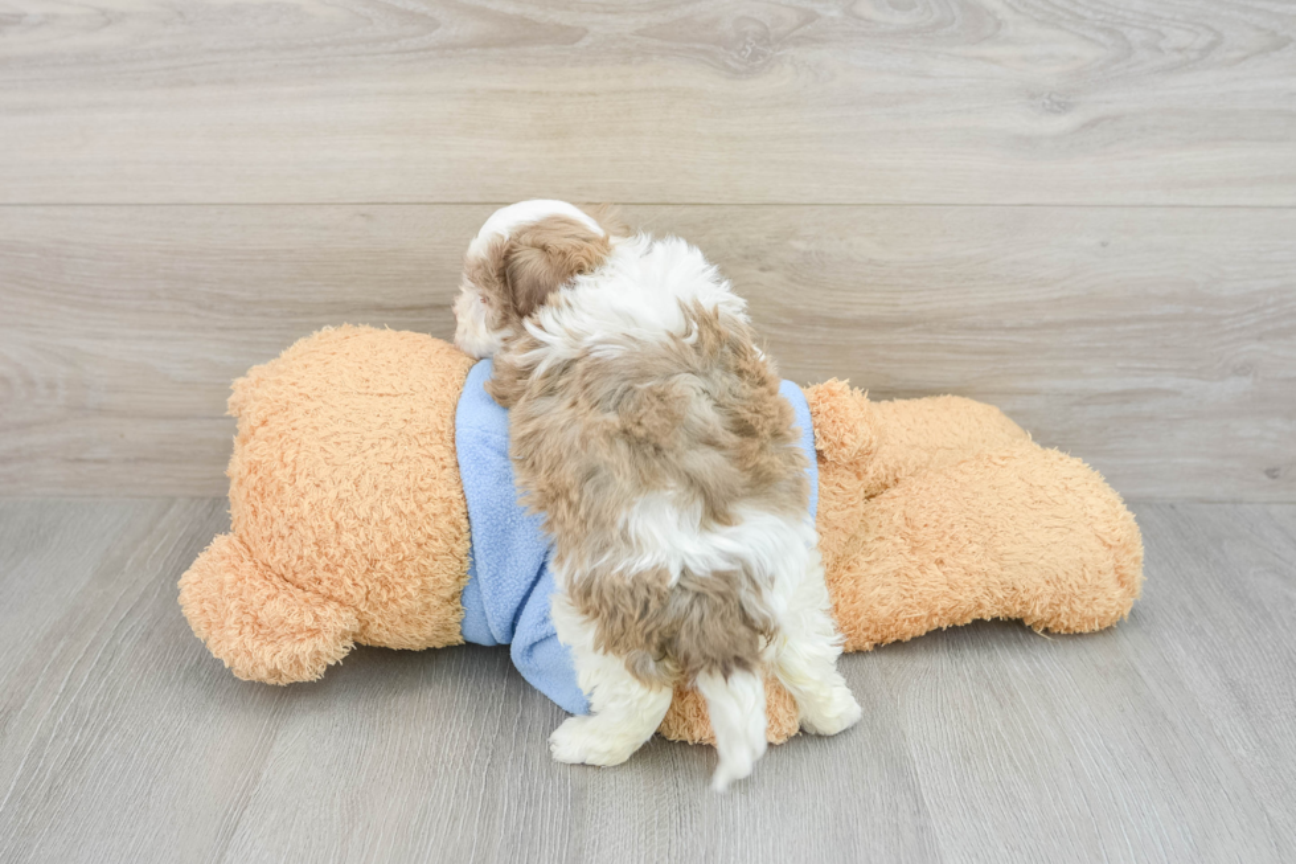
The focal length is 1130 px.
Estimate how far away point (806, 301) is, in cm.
72.7
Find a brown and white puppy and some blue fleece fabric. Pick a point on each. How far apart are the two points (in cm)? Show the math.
Brown and white puppy: at (653, 479), depth ≈ 52.2 cm
Blue fleece fabric: at (526, 545), depth ≈ 58.0 cm
Offset in the image plane ≈ 7.4 cm
Depth offset = 58.0 - 52.2 = 5.8 cm
Straight-line distance = √(offset in the image plane² + depth offset²) = √(7.4² + 5.8²) = 9.4 cm
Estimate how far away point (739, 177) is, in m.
0.690
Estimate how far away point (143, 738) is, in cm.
58.9
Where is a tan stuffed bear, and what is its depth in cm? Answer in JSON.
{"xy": [411, 539], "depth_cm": 58.2}
